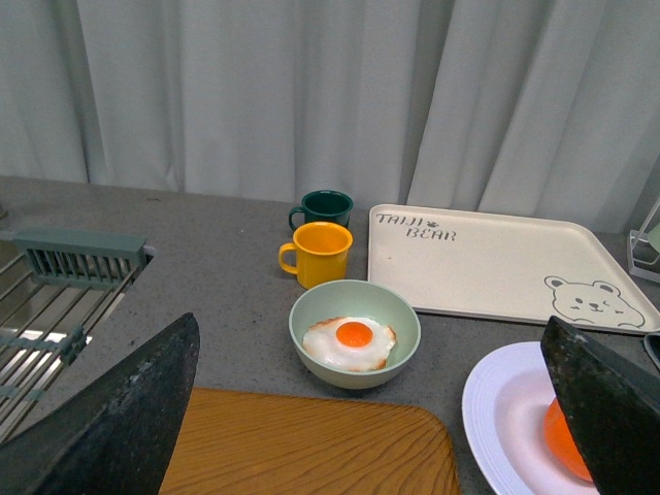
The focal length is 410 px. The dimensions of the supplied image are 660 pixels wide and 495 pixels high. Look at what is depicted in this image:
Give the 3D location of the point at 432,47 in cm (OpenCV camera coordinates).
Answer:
(15.3, -30.5, 60.6)

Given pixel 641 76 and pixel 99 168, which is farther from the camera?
pixel 99 168

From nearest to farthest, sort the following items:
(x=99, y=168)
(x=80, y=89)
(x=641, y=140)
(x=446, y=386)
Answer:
(x=446, y=386) < (x=641, y=140) < (x=80, y=89) < (x=99, y=168)

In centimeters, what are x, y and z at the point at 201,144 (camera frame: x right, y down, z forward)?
(-22.3, -19.1, 71.9)

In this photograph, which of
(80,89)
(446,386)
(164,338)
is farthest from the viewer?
(80,89)

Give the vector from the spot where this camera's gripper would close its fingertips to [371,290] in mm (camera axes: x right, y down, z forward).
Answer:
(39, 24, 372)

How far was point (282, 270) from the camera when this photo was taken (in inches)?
22.94

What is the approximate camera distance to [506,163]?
664mm

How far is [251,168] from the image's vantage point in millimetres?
732

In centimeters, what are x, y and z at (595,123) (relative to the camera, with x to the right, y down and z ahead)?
(41.1, -20.1, 62.8)

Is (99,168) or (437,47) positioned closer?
(437,47)

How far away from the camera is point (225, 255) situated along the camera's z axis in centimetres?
61.0

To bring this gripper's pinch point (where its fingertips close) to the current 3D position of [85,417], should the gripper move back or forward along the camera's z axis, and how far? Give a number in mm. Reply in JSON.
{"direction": "back", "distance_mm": 37}

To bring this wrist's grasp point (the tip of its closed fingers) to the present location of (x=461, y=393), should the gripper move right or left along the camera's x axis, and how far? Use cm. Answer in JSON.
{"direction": "right", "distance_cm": 12.7}

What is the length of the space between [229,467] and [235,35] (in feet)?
1.884

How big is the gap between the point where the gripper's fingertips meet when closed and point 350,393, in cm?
33.5

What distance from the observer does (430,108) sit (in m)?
0.627

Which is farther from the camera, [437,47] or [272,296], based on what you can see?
[437,47]

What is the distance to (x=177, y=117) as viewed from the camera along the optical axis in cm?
70.5

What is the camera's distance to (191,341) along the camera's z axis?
0.094 metres

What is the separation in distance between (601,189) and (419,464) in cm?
58.2

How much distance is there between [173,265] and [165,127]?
11.03 inches

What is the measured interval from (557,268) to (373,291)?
0.333 m

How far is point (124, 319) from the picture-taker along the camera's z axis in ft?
1.606

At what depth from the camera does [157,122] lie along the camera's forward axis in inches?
27.75

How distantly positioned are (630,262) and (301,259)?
52.3 cm

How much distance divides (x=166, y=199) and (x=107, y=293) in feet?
0.685
